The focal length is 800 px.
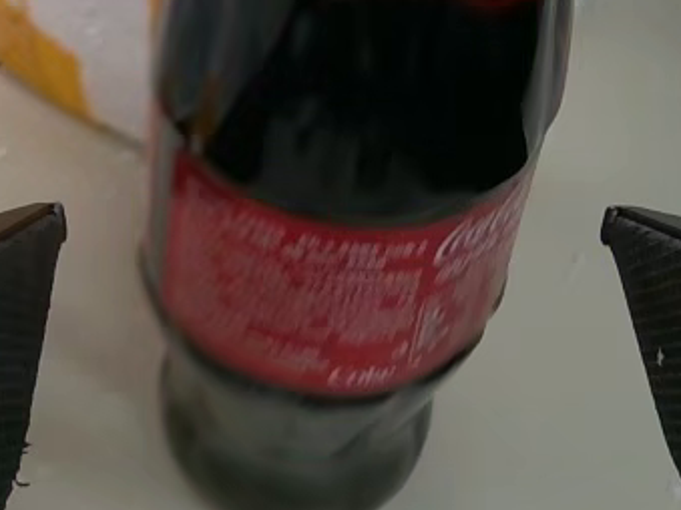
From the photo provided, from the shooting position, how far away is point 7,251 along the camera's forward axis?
0.269ft

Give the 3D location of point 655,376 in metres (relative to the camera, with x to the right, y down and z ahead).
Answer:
(0.036, 0.014, 0.098)

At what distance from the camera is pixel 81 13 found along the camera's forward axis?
0.566ft

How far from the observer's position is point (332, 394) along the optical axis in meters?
0.110

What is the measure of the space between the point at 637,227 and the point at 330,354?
41 mm

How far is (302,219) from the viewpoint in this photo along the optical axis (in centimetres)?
8.8

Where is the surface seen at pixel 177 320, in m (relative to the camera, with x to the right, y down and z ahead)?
(-0.023, 0.009, 0.111)

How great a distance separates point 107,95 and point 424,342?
0.128 metres

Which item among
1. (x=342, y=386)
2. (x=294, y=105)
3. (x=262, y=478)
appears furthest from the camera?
(x=262, y=478)

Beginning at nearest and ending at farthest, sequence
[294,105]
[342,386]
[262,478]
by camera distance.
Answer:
1. [294,105]
2. [342,386]
3. [262,478]

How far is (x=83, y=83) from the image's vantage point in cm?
19.9

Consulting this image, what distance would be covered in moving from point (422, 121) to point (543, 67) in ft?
0.083

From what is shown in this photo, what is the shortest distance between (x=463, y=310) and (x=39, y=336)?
0.054 metres

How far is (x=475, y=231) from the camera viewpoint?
9.6 cm

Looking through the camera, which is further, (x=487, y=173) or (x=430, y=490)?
(x=430, y=490)

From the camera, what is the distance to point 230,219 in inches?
3.58

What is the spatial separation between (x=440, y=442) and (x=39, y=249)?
0.110 metres

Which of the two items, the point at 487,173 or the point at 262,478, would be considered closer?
the point at 487,173

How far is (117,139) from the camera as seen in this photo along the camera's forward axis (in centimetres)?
22.2

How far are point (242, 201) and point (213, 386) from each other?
0.134ft

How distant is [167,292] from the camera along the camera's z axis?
0.109 meters

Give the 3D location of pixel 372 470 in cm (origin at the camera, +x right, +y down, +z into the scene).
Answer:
(0.6, 4.2, 16.3)
